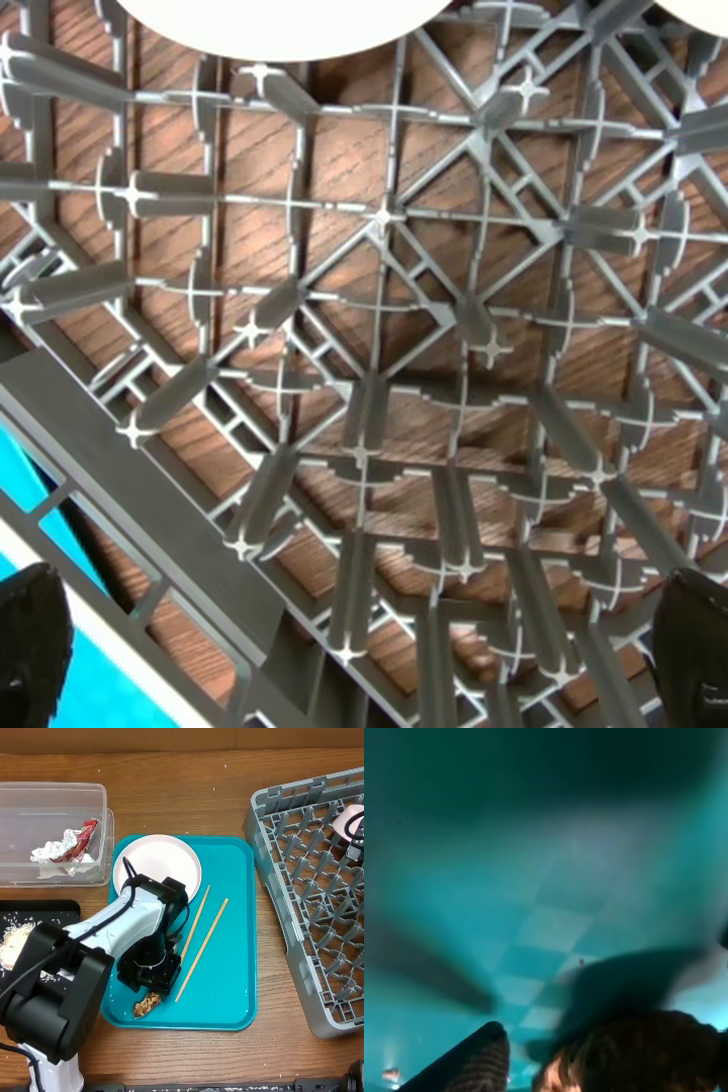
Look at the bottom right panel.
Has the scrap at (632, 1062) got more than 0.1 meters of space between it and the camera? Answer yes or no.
No

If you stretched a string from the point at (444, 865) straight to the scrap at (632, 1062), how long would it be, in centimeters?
5.4

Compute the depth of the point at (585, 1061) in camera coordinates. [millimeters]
90

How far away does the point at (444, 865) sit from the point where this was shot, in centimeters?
6.4

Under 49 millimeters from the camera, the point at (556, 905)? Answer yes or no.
No

